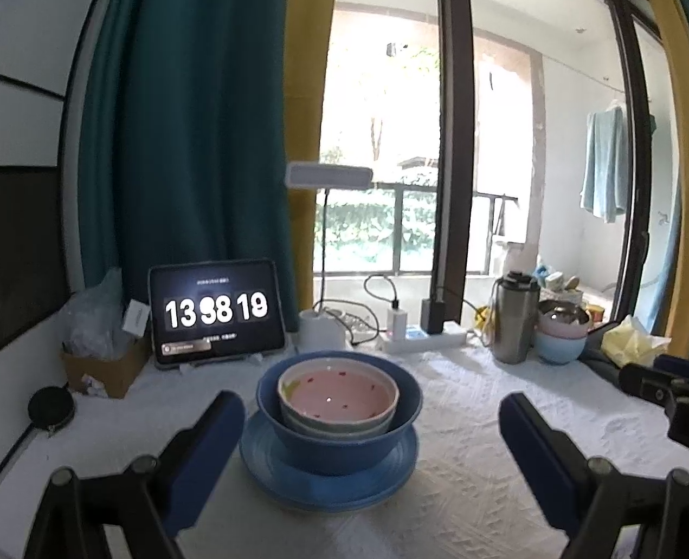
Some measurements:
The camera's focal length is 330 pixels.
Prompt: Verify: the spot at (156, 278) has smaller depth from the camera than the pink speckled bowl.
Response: nope

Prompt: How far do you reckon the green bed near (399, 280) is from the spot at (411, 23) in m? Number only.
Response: green bed not found

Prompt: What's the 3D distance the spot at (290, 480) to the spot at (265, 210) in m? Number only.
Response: 0.463

